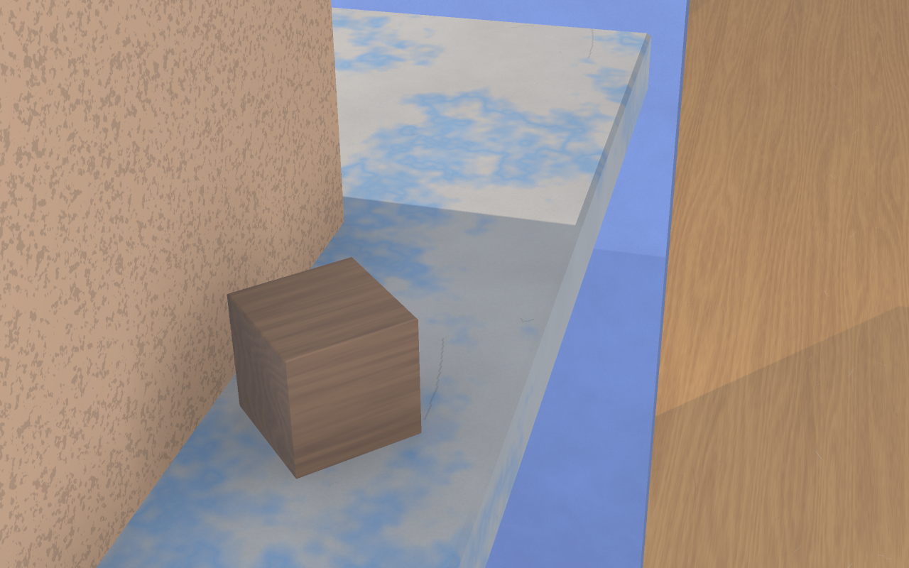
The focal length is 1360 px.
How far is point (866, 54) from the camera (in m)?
2.495
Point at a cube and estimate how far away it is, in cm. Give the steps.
Position in the image: (326, 365)
Opposite edges: (302, 272), (356, 456)
Size in the image = √((356 − 302)² + (456 − 272)²) = 192 px
True size ≈ 5.2 cm
Depth = focal length × true size / size in the image = 1360 × 5.2 / 192 = 36.8 cm
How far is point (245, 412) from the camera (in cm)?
38.3
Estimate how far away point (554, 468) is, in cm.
85.3
